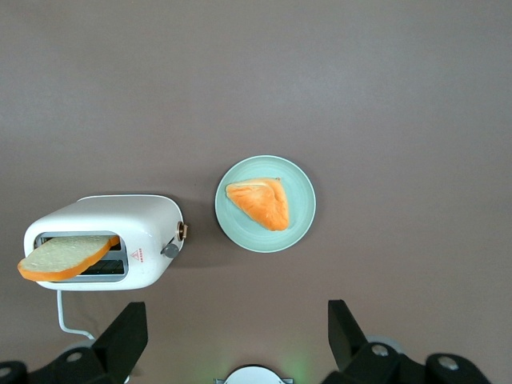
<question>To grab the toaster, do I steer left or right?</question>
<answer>Going by the photo, left.</answer>
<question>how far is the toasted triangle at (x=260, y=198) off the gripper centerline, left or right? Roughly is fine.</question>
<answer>1 cm to the right, approximately.</answer>
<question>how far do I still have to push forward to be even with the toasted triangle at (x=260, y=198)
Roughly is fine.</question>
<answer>About 43 cm, forward only.</answer>
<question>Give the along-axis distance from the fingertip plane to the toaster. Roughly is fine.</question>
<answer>It's 34 cm.</answer>
